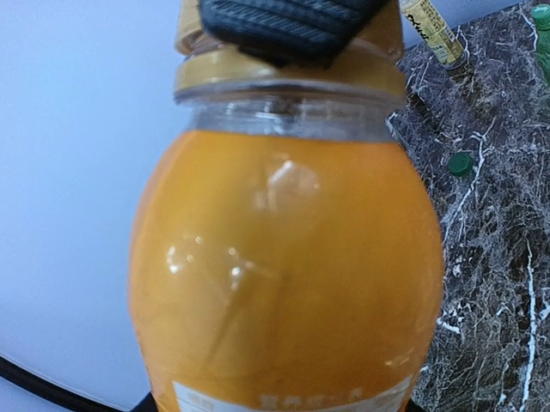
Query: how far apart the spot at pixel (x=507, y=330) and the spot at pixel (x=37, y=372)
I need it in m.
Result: 0.775 m.
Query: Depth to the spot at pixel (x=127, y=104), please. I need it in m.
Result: 0.515 m.
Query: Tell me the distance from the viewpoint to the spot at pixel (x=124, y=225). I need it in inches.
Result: 20.2 in.
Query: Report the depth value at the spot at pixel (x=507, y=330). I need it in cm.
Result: 21.8 cm.
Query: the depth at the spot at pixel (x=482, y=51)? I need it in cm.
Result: 42.8 cm.
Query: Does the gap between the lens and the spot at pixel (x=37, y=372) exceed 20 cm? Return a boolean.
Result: True
